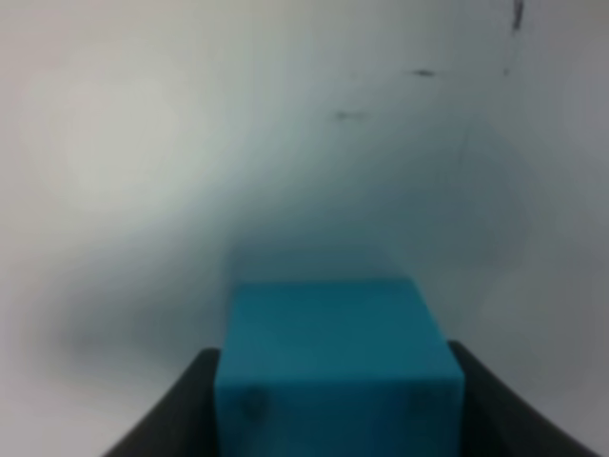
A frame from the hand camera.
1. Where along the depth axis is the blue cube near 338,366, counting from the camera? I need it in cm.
9.4 cm.
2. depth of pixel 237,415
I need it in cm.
9.3 cm.
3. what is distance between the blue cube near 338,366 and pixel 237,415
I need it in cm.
1.8 cm.
